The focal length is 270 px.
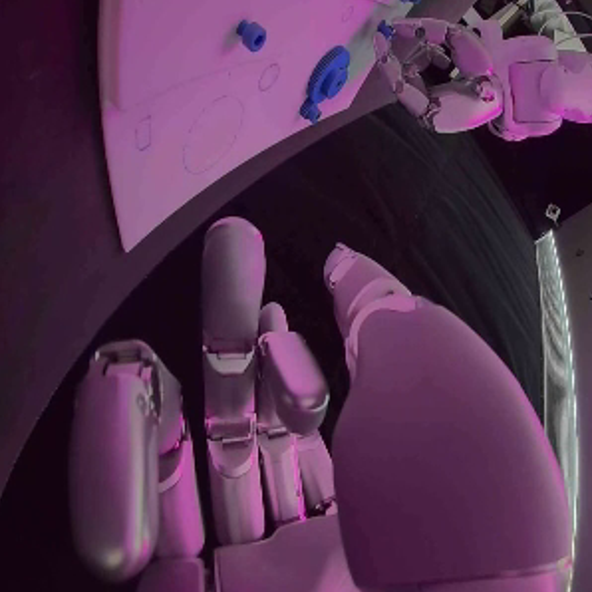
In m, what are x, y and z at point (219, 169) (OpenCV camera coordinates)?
(-0.083, -0.108, 0.277)

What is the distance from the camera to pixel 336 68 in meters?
0.288

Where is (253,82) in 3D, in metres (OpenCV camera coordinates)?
(-0.044, -0.156, 0.225)

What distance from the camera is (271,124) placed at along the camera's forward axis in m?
0.299

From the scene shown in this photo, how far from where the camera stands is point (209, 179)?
27.3cm

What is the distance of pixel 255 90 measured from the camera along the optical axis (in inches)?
9.27

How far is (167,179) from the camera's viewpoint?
0.724 feet

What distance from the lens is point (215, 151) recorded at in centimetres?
25.2

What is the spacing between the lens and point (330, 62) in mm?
275

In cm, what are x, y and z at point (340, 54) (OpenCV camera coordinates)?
(4.1, -23.2, 27.8)

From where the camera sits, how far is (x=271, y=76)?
23.7cm

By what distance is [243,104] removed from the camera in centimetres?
23.7
